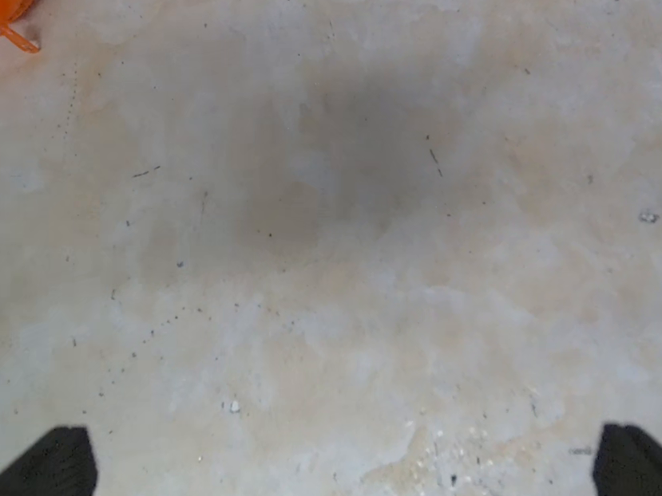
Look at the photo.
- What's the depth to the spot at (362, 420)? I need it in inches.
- I'd estimate 8.4 inches.
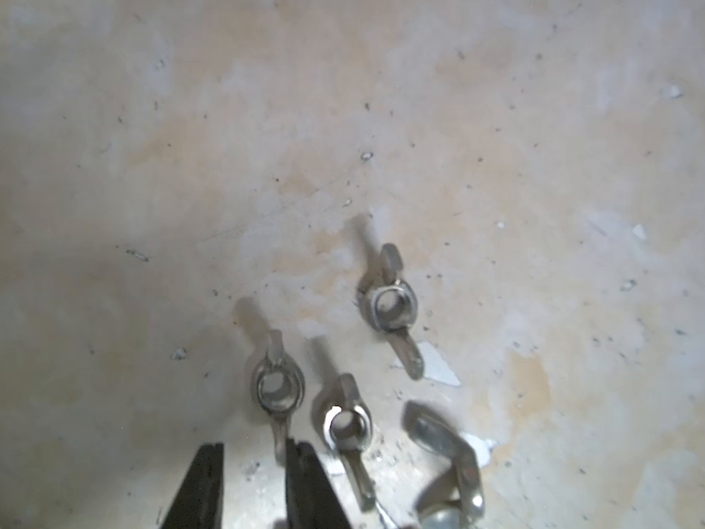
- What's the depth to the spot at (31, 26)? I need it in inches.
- I'd estimate 4.0 inches.
